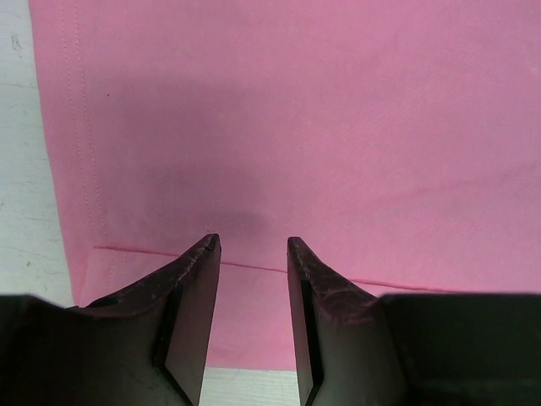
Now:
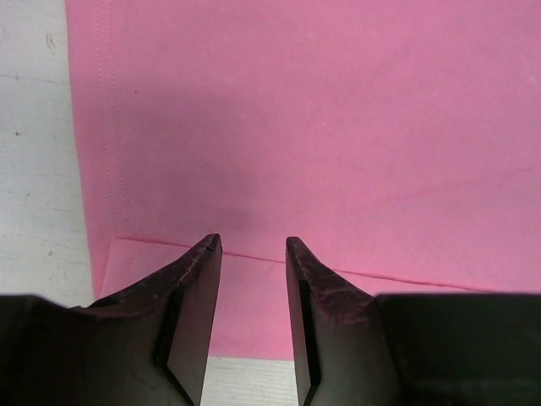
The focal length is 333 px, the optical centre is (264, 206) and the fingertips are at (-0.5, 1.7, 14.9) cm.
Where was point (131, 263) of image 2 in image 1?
[110, 274]
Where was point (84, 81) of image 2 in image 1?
[53, 84]
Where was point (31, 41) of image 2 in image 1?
out of view
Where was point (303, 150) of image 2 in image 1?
[288, 151]
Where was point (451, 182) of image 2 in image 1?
[448, 182]
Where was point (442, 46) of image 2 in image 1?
[435, 37]
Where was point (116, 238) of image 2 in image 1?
[94, 248]
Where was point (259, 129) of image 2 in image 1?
[240, 131]
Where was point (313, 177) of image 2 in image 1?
[299, 179]
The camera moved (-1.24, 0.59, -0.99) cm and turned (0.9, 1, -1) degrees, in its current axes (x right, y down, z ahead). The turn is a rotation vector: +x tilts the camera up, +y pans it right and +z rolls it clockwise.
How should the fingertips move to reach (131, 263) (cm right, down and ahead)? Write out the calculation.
Same point in image 1: (110, 274)
Lens distortion: small
With the camera's turn undone = (110, 274) rotated by (-0.9, -1, 1) degrees = (101, 277)
Disparity in x = 101 - 131 = -30 px
Pixels from centre = 101 - 264 = -163 px
Depth = (focal length · move right - pixels from centre · move ahead) / disparity = (333 · (-1.24) - (-163) · (-0.99)) / (-30) = (-412.92 - 161.37) / (-30) = -574.29 / (-30) = 19.1 cm
Right of the camera = (x - centre x) · depth / focal length = (131 - 264) · 19.1 / 333 = -7.6 cm
Down from the camera = (y - centre y) · depth / focal length = (263 - 206) · 19.1 / 333 = 3.3 cm
Offset = (right, down, depth) - fingertips = (-7.6, 3.3, 19.1) - (-0.5, 1.7, 14.9) = (-7.1, 1.6, 4.2) cm
Between the fingers? no
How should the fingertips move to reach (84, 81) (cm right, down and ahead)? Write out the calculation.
Same point in image 1: (53, 84)
Lens distortion: small
With the camera's turn undone = (53, 84) rotated by (-0.9, -1, 1) degrees = (48, 85)
Disparity in x = 48 - 84 = -36 px
Pixels from centre = 48 - 264 = -216 px
Depth = (focal length · move right - pixels from centre · move ahead) / disparity = (333 · (-1.24) - (-216) · (-0.99)) / (-36) = (-412.92 - 213.84) / (-36) = -626.76 / (-36) = 17.4 cm
Right of the camera = (x - centre x) · depth / focal length = (84 - 264) · 17.4 / 333 = -9.4 cm
Down from the camera = (y - centre y) · depth / focal length = (81 - 206) · 17.4 / 333 = -6.5 cm
Offset = (right, down, depth) - fingertips = (-9.4, -6.5, 17.4) - (-0.5, 1.7, 14.9) = (-8.9, -8.2, 2.5) cm
Between the fingers? no
